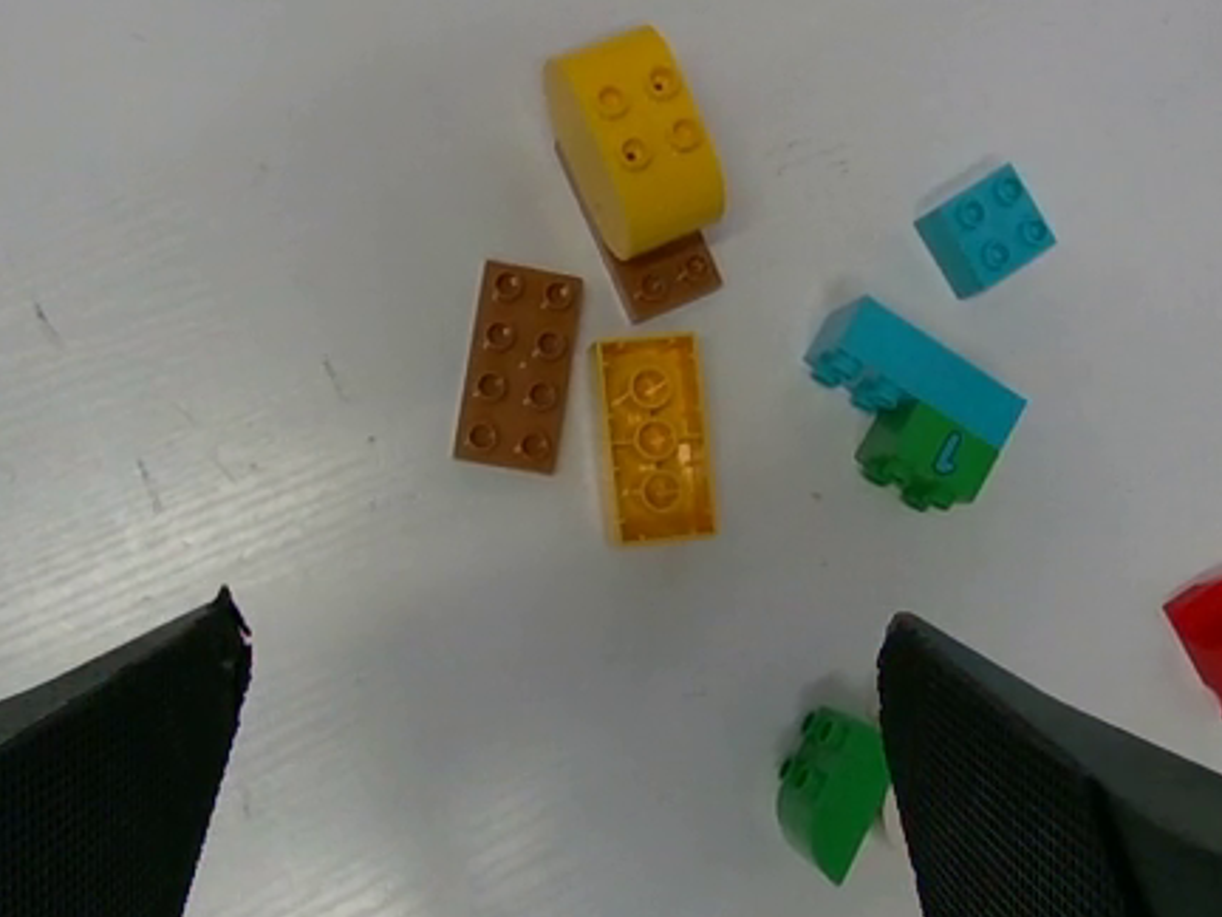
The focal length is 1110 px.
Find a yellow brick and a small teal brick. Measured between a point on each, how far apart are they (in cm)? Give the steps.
Yellow brick: pixel (632, 128), depth ≈ 31.5 cm
Small teal brick: pixel (988, 227), depth ≈ 36.3 cm
Offset across the image ≈ 12.0 cm
Depth offset = 36.3 - 31.5 = 4.8 cm
Distance = √(offset across the image² + depth offset²) = √(12.0² + 4.8²) = 12.9 cm
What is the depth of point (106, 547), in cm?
33.2
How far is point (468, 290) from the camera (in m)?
0.353
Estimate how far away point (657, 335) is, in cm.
34.0
